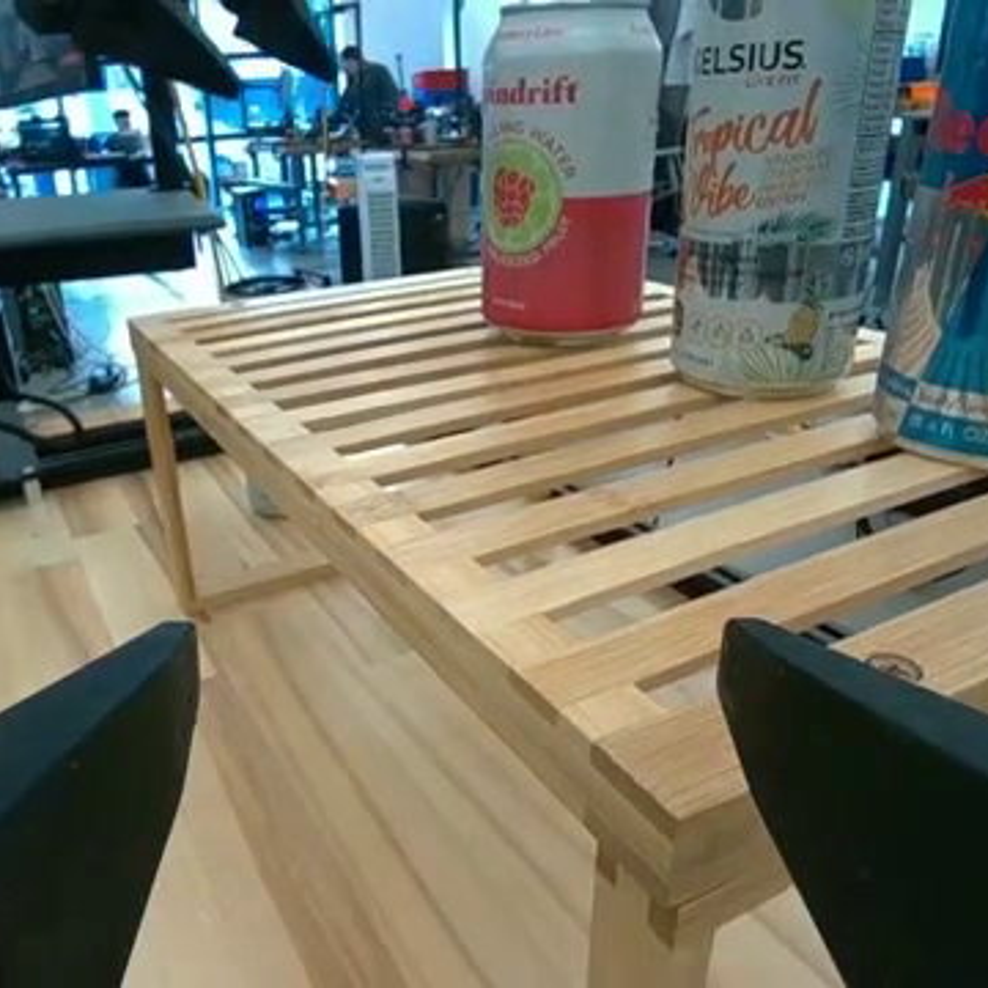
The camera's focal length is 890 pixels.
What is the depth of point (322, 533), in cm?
23.7
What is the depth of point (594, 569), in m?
0.188
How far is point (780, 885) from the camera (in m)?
0.143
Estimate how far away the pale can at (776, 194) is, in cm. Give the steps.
Physical size ≈ 5.4 cm
Edge pixels: (688, 187), (877, 203)
Apparent size = √((877 − 688)² + (203 − 187)²) = 190 px
Depth = focal length × physical size / apparent size = 890 × 5.4 / 190 = 25.3 cm
